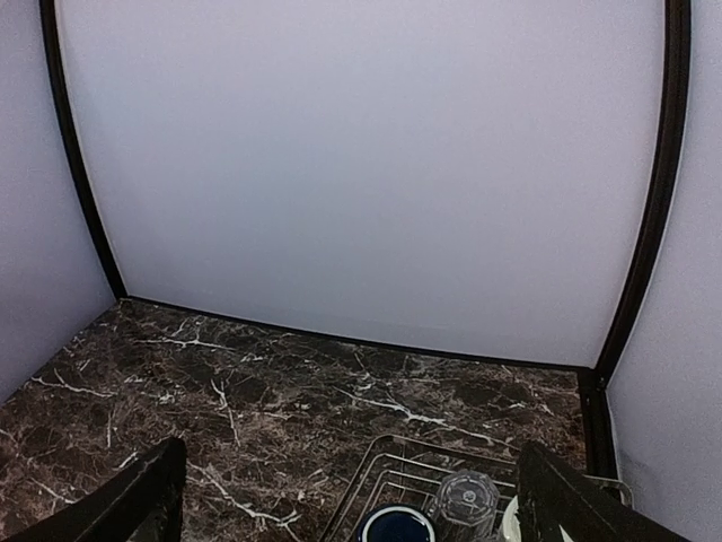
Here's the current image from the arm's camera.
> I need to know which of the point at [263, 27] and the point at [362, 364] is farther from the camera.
the point at [362, 364]
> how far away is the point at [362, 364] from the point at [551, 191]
0.427 m
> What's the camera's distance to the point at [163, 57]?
0.588 m
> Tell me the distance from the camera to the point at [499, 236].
0.569 m
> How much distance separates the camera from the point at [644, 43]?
0.351 m
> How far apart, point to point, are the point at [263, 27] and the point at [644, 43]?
0.563 m
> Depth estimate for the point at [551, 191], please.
0.507 m
